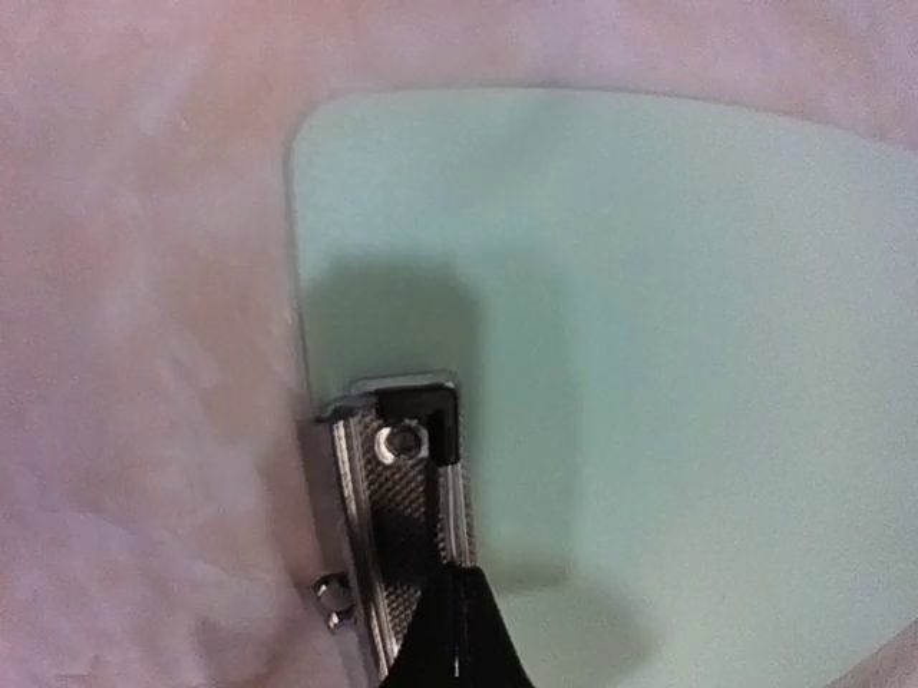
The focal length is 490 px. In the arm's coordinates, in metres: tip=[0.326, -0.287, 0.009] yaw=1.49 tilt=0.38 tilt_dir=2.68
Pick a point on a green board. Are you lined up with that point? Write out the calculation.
Green board: at (664, 290)
Spot straight below the gripper: (448, 558)
Offset right in the picture ~ 0.051 m
Offset up in the picture ~ 0.062 m
Picture right, in the arm's axes = (cos(yaw), sin(yaw)) = (cos(1.49), sin(1.49)) = (0.081, 0.997)
Picture up, in the arm's axes = (-sin(yaw), cos(yaw)) = (-0.997, 0.081)
Move = offset right * picture right + offset up * picture up = 0.051 * (0.081, 0.997) + 0.062 * (-0.997, 0.081) = (-0.058, 0.056) m
Target = tip + move = (0.326, -0.287) + (-0.058, 0.056) = (0.268, -0.231) m
Length of the move = sqrt((-0.058)**2 + 0.056**2) = 0.081 m
Lined up (within 0.02 m)? 0.081 >= 0.02, so no
